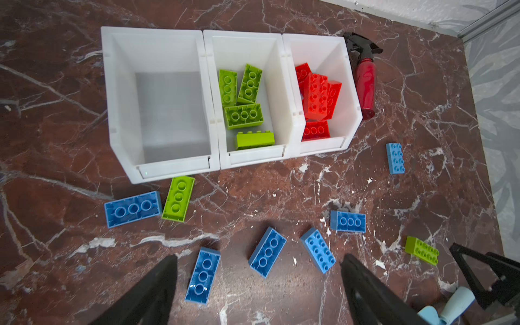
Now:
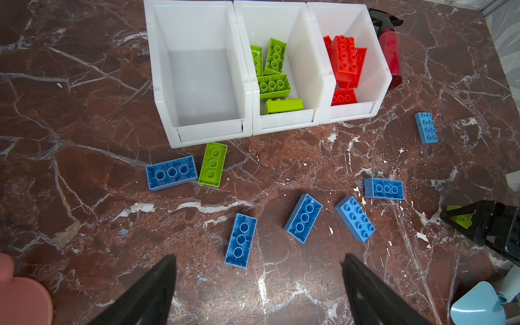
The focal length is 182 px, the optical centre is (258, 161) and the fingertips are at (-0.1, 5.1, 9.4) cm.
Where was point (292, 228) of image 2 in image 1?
[255, 262]
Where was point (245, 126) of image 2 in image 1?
[212, 162]
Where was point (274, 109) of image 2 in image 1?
[244, 143]
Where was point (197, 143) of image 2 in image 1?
[161, 178]
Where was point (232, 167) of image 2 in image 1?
[199, 199]
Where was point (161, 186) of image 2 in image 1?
[121, 223]
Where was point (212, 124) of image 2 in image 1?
[177, 160]
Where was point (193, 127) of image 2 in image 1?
[156, 165]
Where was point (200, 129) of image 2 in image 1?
[164, 166]
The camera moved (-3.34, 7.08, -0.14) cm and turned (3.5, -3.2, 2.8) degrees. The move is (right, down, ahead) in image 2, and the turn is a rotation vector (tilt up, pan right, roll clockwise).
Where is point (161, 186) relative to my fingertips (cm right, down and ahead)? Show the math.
In image 1: (121, 223)
Lens distortion: small
With the camera's turn undone = (121, 223) rotated by (-3.5, 3.2, -2.8) degrees = (137, 239)
Parallax in y = 239 - 186 = 53 px
Pixels from centre = 239 - 161 = 78 px
Depth = (focal length * move down - pixels from centre * move ahead) / parallax = (182 * 7.08 - 78 * (-0.14)) / 53 = (1288.56 - (-10.92)) / 53 = 1299.48 / 53 = 24.5 cm
Right of the camera: about -13.1 cm
Down from the camera: about 3.1 cm
Offset = (right, down, depth) - fingertips = (-13.1, 3.1, 24.5) - (-0.1, 5.1, 9.4) = (-13.0, -2.0, 15.1) cm
Is that point where the fingertips would close? no
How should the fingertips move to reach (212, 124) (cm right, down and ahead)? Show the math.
In image 1: (177, 160)
Lens distortion: small
With the camera's turn undone = (177, 160) rotated by (-3.5, 3.2, -2.8) degrees = (189, 175)
Parallax in y = 175 - 124 = 51 px
Pixels from centre = 175 - 161 = 14 px
Depth = (focal length * move down - pixels from centre * move ahead) / parallax = (182 * 7.08 - 14 * (-0.14)) / 51 = (1288.56 - (-1.96)) / 51 = 1290.52 / 51 = 25.3 cm
Right of the camera: about -6.5 cm
Down from the camera: about -4.9 cm
Offset = (right, down, depth) - fingertips = (-6.5, -4.9, 25.3) - (-0.1, 5.1, 9.4) = (-6.4, -10.0, 15.9) cm
Is that point where the fingertips would close? no
